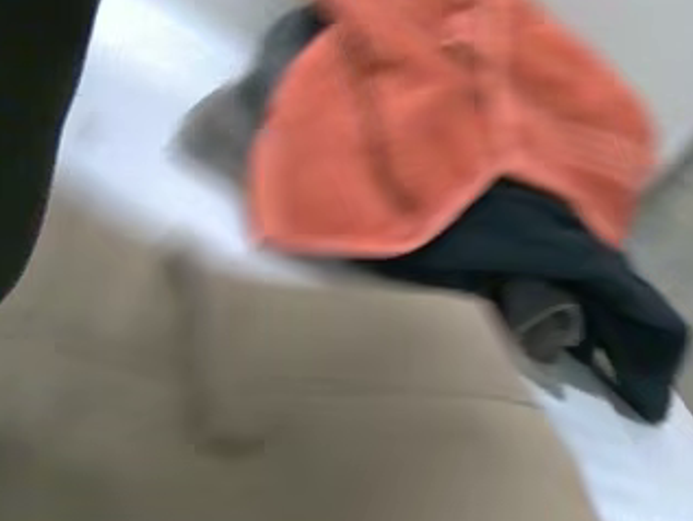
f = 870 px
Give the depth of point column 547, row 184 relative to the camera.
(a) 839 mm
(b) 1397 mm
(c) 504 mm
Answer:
c
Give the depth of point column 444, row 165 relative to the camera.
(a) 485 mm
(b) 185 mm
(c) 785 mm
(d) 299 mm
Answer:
a
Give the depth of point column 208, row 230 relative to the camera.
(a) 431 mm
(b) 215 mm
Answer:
a
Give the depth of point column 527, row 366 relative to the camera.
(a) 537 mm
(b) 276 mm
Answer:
a
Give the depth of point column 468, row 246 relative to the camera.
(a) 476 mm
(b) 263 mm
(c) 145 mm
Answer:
a
